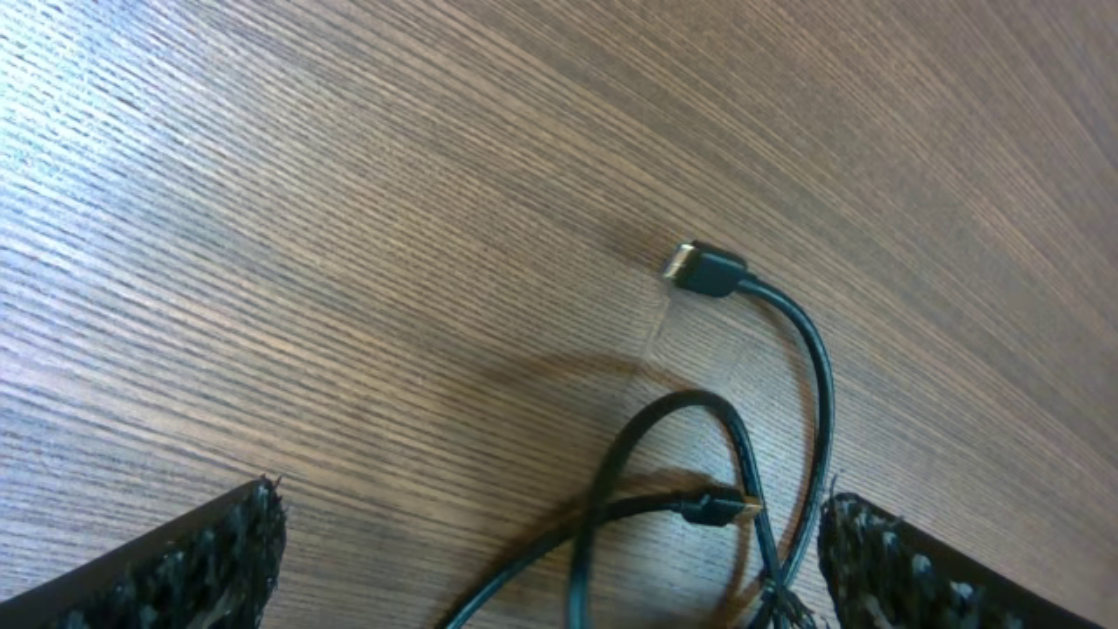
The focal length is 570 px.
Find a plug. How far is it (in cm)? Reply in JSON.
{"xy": [704, 269], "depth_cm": 19.2}
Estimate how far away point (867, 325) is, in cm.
23.6
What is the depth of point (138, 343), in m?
0.135
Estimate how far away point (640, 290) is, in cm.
19.0
